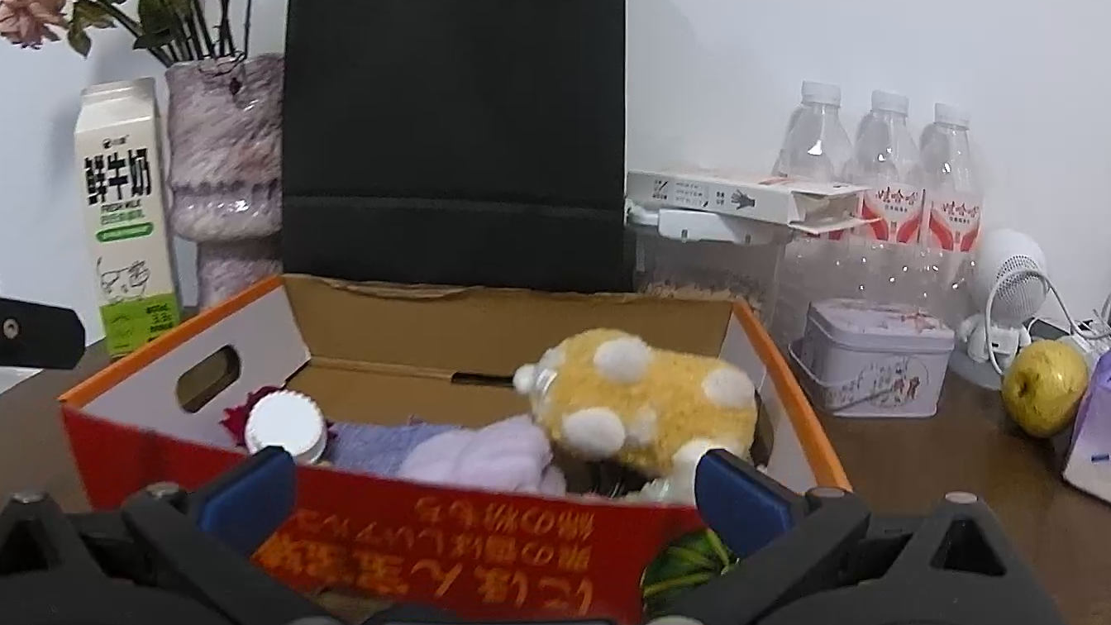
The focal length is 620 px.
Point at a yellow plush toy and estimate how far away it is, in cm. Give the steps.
Position in the image: (608, 396)
Edges: (614, 458), (657, 349)
Span in the image = √((657 − 614)² + (458 − 349)²) = 117 px
Actual span ≈ 4.9 cm
Depth = focal length × actual span ÷ span in the image = 620 × 4.9 ÷ 117 = 26.0 cm
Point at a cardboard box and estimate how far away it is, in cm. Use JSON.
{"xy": [383, 355], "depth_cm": 43.8}
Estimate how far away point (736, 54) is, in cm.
44.2
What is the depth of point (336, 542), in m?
0.211
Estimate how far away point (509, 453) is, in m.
0.209
